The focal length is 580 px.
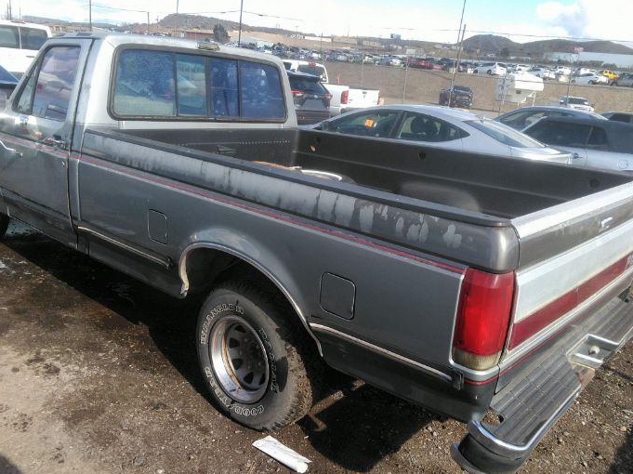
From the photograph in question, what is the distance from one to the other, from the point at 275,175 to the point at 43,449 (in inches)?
71.4

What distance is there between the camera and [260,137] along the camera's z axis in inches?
192

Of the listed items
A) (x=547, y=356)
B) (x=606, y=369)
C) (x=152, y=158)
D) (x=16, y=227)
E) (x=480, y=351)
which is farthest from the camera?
(x=16, y=227)

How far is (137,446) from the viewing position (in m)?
2.95

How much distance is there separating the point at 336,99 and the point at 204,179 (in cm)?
1398

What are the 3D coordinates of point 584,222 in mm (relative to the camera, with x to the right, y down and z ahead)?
(1164, -62, 2566)

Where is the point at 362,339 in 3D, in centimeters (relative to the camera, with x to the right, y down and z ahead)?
(19, 44, 246)

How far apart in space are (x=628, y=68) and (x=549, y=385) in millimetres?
62778

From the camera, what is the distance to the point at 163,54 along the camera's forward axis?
416 centimetres

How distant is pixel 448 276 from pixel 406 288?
7.1 inches

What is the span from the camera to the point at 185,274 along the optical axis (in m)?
3.26

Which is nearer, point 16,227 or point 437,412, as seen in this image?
point 437,412

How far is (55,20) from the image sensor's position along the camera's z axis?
48.2 metres

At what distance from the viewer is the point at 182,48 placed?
14.0 ft

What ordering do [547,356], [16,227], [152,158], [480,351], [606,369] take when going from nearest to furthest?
[480,351] < [547,356] < [152,158] < [606,369] < [16,227]

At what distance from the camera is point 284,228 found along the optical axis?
2.65m

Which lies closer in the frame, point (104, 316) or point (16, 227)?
point (104, 316)

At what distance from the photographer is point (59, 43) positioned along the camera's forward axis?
4.21 metres

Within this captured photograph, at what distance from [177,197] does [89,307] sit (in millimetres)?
1909

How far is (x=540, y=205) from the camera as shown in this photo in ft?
12.4

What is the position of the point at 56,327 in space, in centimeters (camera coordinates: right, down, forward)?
(-189, 66, 413)

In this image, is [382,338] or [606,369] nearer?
[382,338]

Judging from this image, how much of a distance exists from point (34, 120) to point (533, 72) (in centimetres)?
4834
